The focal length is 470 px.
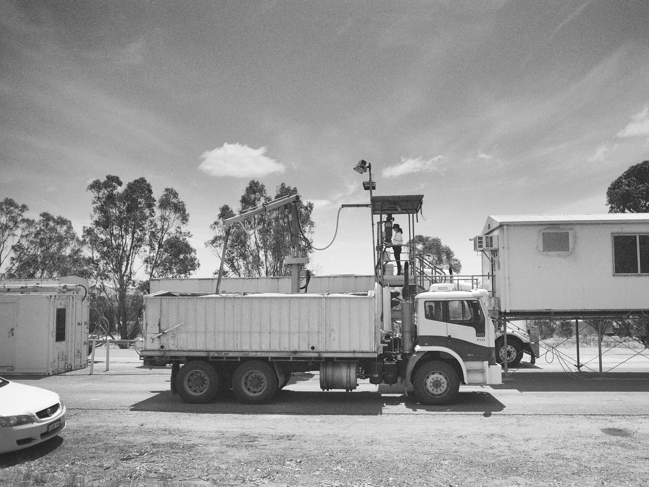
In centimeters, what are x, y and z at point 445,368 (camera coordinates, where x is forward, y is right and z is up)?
(1051, 275, -285)

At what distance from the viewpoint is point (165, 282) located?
2282cm

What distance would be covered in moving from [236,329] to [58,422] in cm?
411

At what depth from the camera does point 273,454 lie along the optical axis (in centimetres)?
714

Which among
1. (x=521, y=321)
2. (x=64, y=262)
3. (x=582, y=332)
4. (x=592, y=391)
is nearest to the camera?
(x=592, y=391)

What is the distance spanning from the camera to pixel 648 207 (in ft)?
103

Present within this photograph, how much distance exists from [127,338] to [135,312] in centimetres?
312

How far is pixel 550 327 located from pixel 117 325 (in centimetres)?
2931

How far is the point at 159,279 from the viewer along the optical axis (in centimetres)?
2282

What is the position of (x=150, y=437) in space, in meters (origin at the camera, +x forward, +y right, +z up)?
(8.11, -3.00, -3.35)

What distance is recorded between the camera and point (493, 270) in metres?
15.2

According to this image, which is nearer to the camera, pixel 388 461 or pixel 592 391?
pixel 388 461

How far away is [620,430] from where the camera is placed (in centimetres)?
822

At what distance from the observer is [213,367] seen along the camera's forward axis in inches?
433

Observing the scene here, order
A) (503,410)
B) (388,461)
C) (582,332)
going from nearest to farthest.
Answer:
(388,461)
(503,410)
(582,332)

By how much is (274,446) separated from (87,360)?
504 inches

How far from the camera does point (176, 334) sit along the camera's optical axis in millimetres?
10992

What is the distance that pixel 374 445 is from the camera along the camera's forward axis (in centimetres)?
750

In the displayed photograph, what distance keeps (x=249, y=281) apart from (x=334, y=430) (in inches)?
557

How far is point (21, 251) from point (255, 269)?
68.9ft

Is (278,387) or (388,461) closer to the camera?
(388,461)

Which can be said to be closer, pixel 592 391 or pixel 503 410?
pixel 503 410

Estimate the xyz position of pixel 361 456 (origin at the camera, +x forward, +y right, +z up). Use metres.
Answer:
(6.96, 0.55, -3.20)
